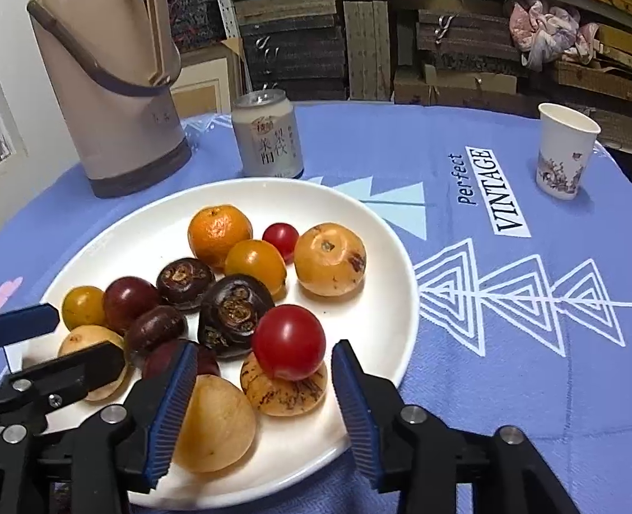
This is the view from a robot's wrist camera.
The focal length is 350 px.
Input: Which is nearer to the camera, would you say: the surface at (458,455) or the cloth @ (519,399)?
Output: The surface at (458,455).
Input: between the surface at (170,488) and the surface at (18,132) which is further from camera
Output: The surface at (18,132).
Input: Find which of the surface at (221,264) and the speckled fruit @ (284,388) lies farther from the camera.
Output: The surface at (221,264).
